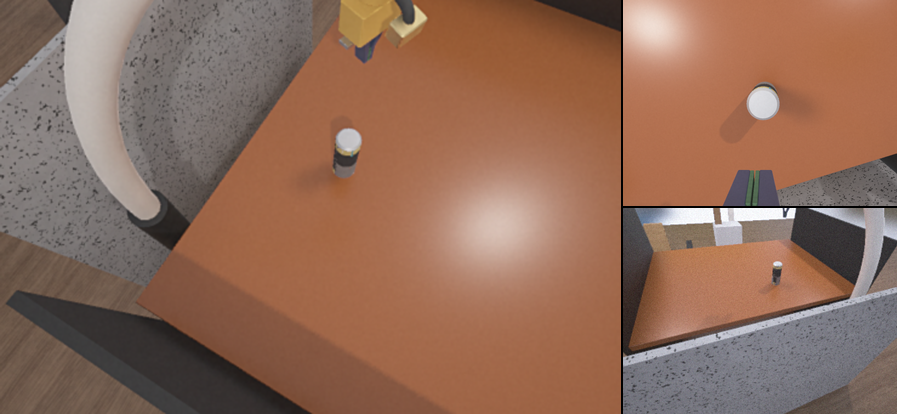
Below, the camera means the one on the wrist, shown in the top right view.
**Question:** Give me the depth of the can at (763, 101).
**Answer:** 31.8 cm

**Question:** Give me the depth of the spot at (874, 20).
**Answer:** 41.4 cm

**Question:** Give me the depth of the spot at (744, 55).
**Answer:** 43.8 cm

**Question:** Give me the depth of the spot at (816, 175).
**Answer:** 48.0 cm

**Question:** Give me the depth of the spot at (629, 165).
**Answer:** 49.8 cm

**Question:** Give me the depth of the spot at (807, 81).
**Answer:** 44.2 cm

